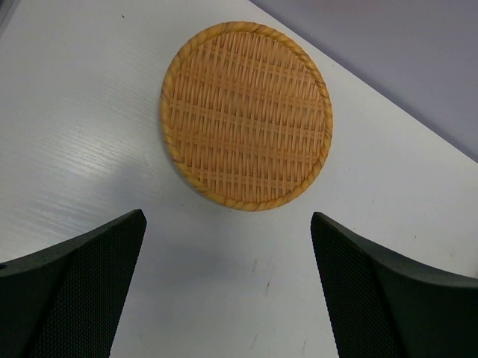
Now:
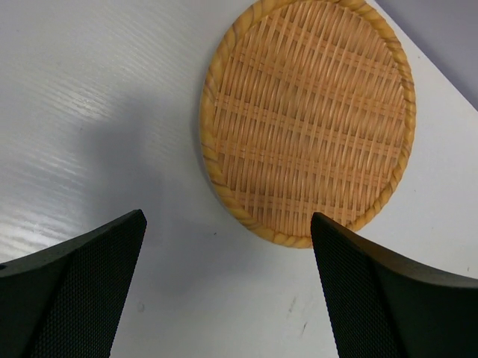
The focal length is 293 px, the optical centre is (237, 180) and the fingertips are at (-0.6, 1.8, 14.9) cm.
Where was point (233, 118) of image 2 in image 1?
[185, 115]
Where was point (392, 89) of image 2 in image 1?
[309, 89]
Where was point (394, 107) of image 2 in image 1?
[314, 102]
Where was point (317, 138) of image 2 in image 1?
[255, 128]
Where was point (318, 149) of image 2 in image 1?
[257, 137]
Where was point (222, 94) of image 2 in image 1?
[175, 99]
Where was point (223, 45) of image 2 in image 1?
[172, 66]
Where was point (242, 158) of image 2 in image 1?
[195, 144]
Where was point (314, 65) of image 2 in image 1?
[244, 76]
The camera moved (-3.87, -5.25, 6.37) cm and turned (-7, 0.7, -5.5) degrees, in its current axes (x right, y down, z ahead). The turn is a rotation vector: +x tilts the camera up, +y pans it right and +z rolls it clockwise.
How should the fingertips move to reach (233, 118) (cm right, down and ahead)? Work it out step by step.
Same point in image 1: (185, 115)
Lens distortion: small
With the camera's turn undone = (185, 115) rotated by (7, -0.7, 5.5) degrees = (188, 71)
Parallax in y = 71 - 118 = -47 px
Pixels from centre = 71 - 180 = -109 px
Depth = (focal length × move down - pixels from centre × move ahead) / parallax = (293 × (-5.25) - (-109) × 6.37) / (-47) = (-1538.25 - (-694.33)) / (-47) = -843.92 / (-47) = 18.0 cm
Right of the camera = (x - centre x) × depth / focal length = (233 - 237) × 18.0 / 293 = -0.2 cm
Down from the camera = (y - centre y) × depth / focal length = (118 - 180) × 18.0 / 293 = -3.8 cm
From the fingertips = (right, down, depth) - fingertips = (-0.2, -3.8, 18.0) - (-0.6, 1.8, 14.9) = (0.4, -5.6, 3.1) cm
Is that point where the fingertips would close? no
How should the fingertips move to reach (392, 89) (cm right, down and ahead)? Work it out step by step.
Same point in image 1: (309, 89)
Lens distortion: small
With the camera's turn undone = (309, 89) rotated by (7, -0.7, 5.5) degrees = (319, 56)
Parallax in x = 319 - 392 = -73 px
Pixels from centre = 319 - 237 = 82 px
Depth = (focal length × move right - pixels from centre × move ahead) / parallax = (293 × (-3.87) - 82 × 6.37) / (-73) = (-1133.91 - 522.34) / (-73) = -1656.25 / (-73) = 22.7 cm
Right of the camera ≈ 12.2 cm
Down from the camera ≈ -7.1 cm
From the fingertips = (right, down, depth) - fingertips = (12.2, -7.1, 22.7) - (-0.6, 1.8, 14.9) = (12.8, -8.9, 7.8) cm
Is that point where the fingertips would close? no
